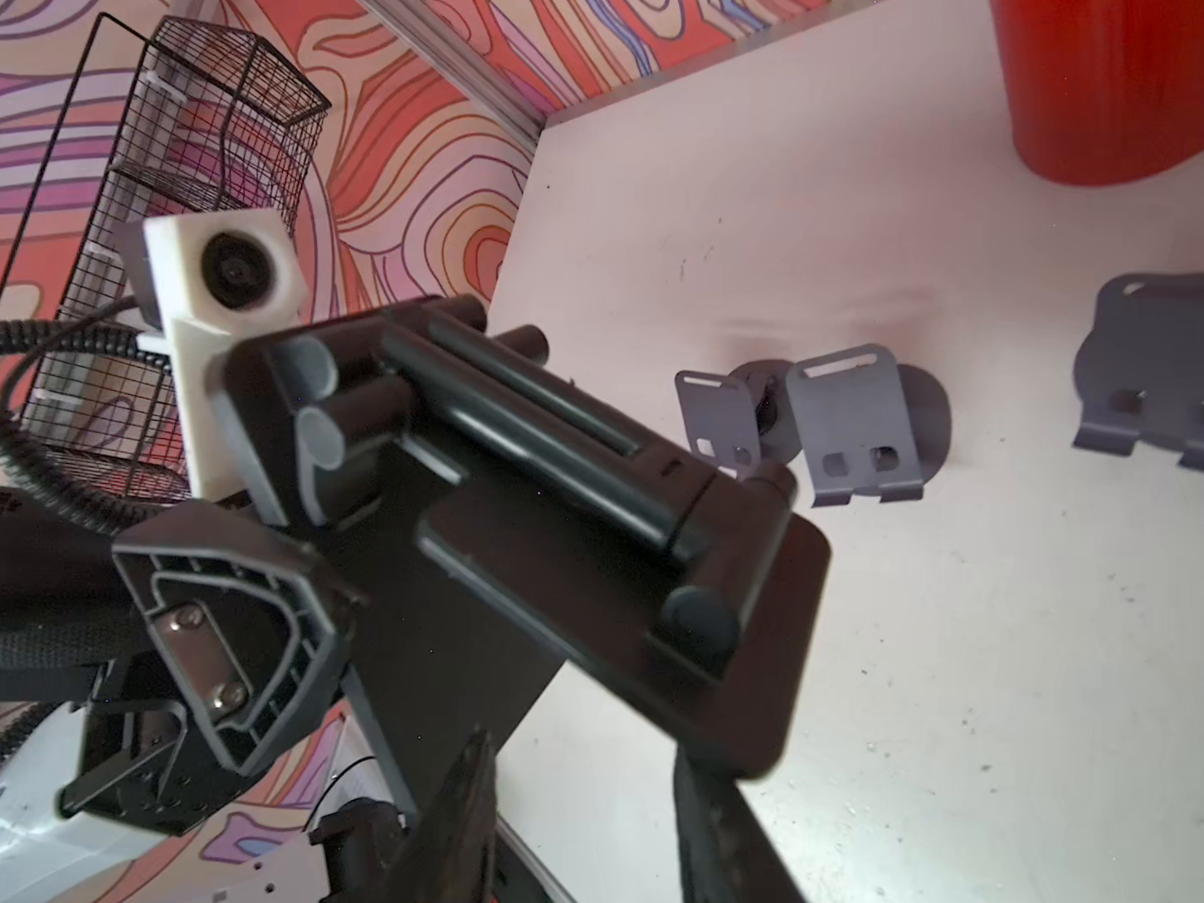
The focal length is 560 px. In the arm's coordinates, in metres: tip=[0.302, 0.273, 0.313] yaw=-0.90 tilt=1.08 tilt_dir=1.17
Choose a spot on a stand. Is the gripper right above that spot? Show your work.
Stand: pixel (553, 479)
Spot straight below the gripper: (968, 728)
Gap right in the picture ≈ -0.001 m
Gap up in the picture ≈ 0.045 m
Picture right, in the arm's axes = (cos(yaw), sin(yaw)) = (cos(-0.90), sin(-0.90)) = (0.622, -0.783)
Picture up, in the arm's axes = (-sin(yaw), cos(yaw)) = (0.783, 0.622)
Move = gap right × picture right + gap up × picture up = -0.001 × (0.622, -0.783) + 0.045 × (0.783, 0.622) = (0.035, 0.029) m
New position = tip + move = (0.302, 0.273) + (0.035, 0.029) = (0.337, 0.302) m
Length of the move = √(0.035² + 0.029²) = 0.045 m
Lined up (within 0.02 m)? 0.045 ≥ 0.02, so no
